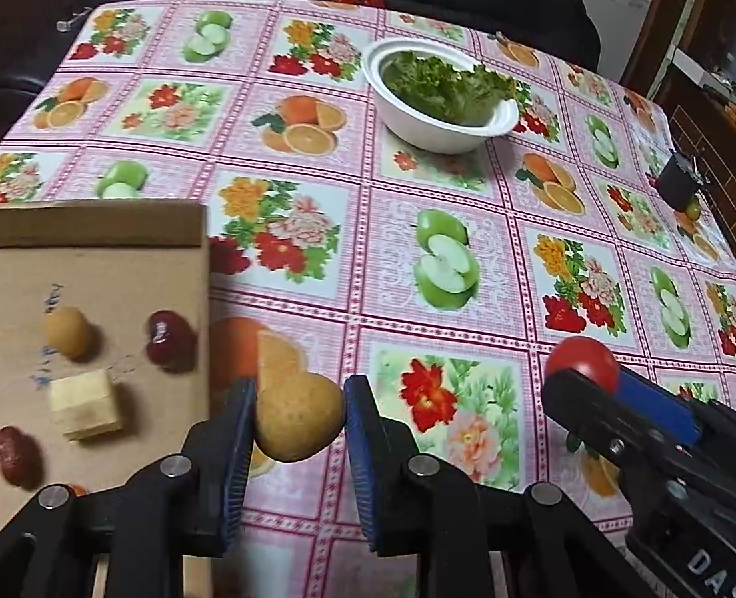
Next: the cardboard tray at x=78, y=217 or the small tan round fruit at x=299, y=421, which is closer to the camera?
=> the small tan round fruit
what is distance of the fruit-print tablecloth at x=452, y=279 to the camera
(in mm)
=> approx. 275mm
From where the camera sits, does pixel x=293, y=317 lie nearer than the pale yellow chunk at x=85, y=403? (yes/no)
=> no
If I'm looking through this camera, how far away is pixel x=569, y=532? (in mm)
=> approx. 61mm
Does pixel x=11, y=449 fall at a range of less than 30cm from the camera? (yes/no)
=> yes
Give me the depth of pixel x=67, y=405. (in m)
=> approx. 0.145m
